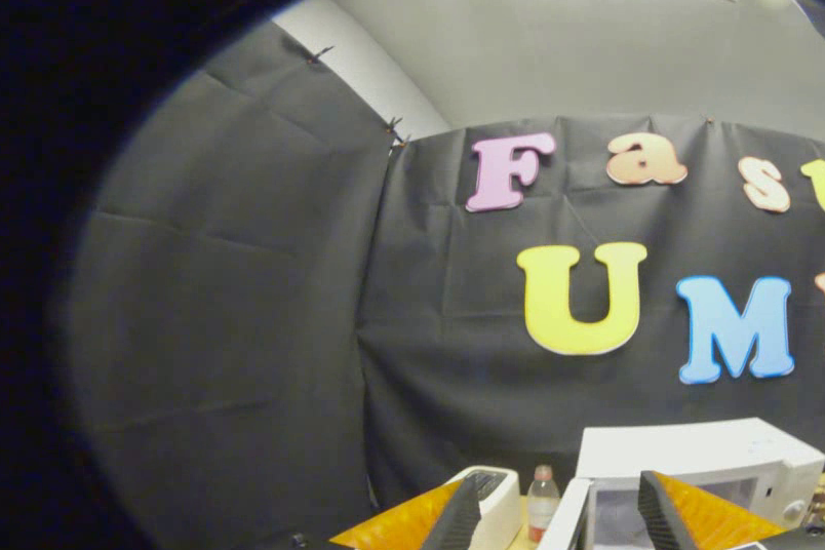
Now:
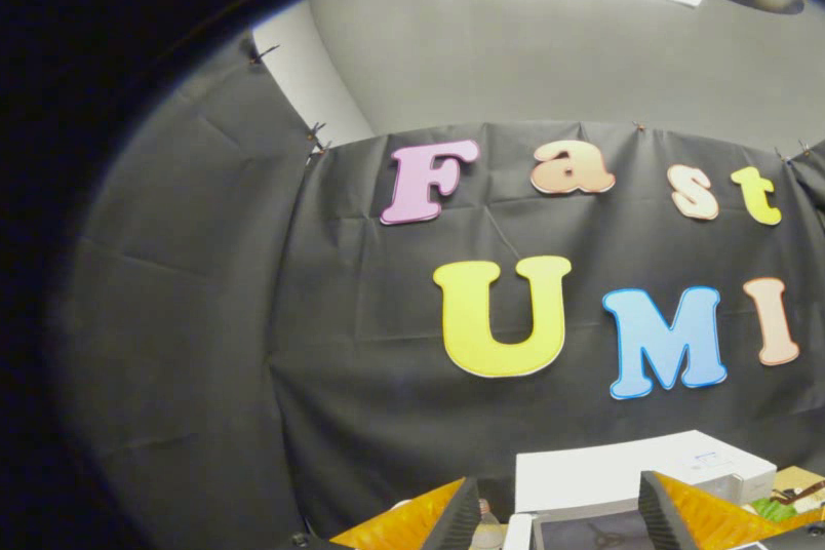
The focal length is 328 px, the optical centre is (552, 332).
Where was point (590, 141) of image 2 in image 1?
[661, 133]
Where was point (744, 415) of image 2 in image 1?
[809, 408]
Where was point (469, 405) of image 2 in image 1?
[545, 380]
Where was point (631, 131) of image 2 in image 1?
[700, 124]
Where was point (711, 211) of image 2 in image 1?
[783, 204]
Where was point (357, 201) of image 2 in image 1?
[443, 190]
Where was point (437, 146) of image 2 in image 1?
[515, 138]
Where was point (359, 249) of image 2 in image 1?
[446, 234]
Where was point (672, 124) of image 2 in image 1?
[741, 117]
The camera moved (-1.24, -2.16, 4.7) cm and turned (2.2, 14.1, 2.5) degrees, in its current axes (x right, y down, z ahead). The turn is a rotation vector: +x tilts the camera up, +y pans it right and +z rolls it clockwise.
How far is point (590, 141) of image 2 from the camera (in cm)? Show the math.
In image 1: (661, 133)
Lens distortion: too large to triangulate
Depth: about 91.8 cm
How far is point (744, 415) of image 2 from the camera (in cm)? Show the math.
In image 1: (809, 408)
Lens distortion: too large to triangulate
Depth: about 83.2 cm
